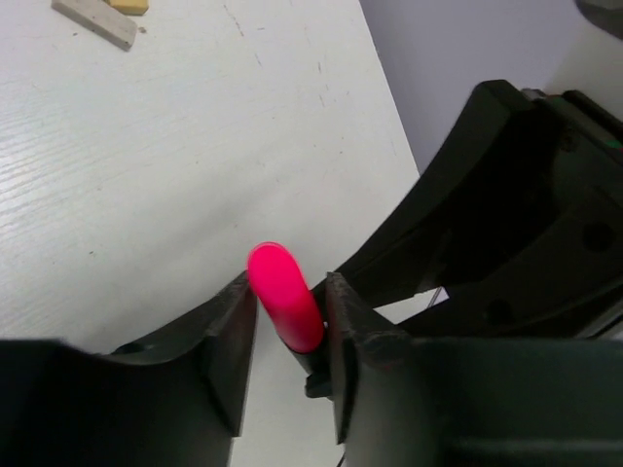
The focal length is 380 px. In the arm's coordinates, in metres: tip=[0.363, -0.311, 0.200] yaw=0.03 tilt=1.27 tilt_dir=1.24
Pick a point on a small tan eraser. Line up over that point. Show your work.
Small tan eraser: pixel (100, 17)
Where the gripper would land: (104, 297)
Error right in the image ≈ -0.032 m
Error up in the image ≈ 0.203 m
Image right, in the arm's axes = (cos(yaw), sin(yaw)) = (cos(0.03), sin(0.03)) = (1.000, 0.030)
Image up, in the arm's axes = (-sin(yaw), cos(yaw)) = (-0.030, 1.000)
Move = error right * image right + error up * image up = -0.032 * (1.000, 0.030) + 0.203 * (-0.030, 1.000) = (-0.038, 0.202) m
Target = tip + move = (0.363, -0.311) + (-0.038, 0.202) = (0.325, -0.109) m
Length of the move = sqrt((-0.038)^2 + 0.202^2) = 0.206 m
Lined up already (within 0.02 m)? 0.206 >= 0.02, so no
